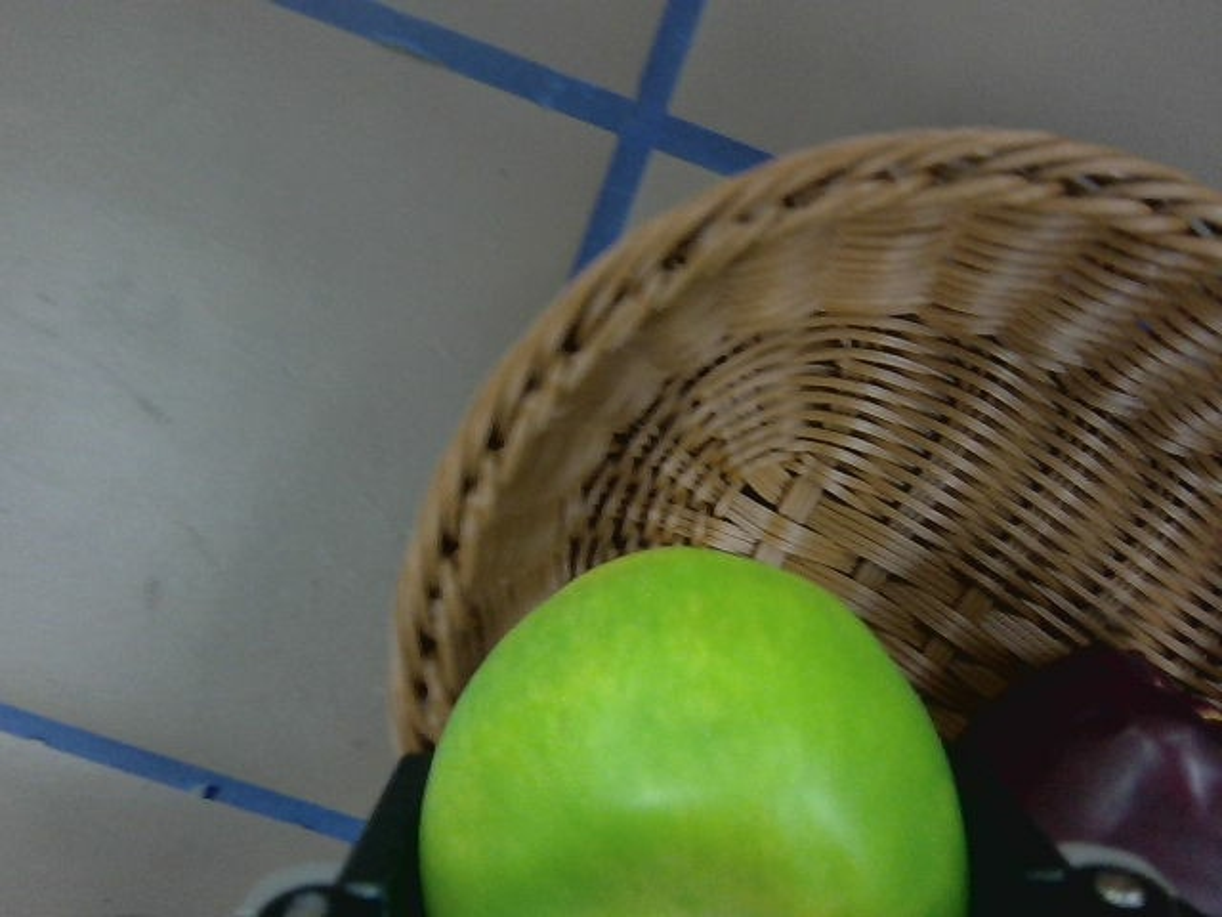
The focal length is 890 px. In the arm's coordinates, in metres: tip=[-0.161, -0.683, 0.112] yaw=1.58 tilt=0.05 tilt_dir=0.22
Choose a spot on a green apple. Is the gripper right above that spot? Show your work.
Green apple: pixel (692, 747)
Where the gripper would land: (680, 778)
Gap right in the picture ≈ -0.001 m
Gap up in the picture ≈ 0.020 m
Picture right, in the arm's axes = (cos(yaw), sin(yaw)) = (cos(1.58), sin(1.58)) = (-0.009, 1.000)
Picture up, in the arm's axes = (-sin(yaw), cos(yaw)) = (-1.000, -0.009)
Move = gap right × picture right + gap up × picture up = -0.001 × (-0.009, 1.000) + 0.020 × (-1.000, -0.009) = (-0.020, -0.001) m
Target = tip + move = (-0.161, -0.683) + (-0.020, -0.001) = (-0.181, -0.684) m
Distance to move = √((-0.020)² + (-0.001)²) = 0.02002 m
Lined up (within 0.02 m)? 0.02002 ≥ 0.02, so no
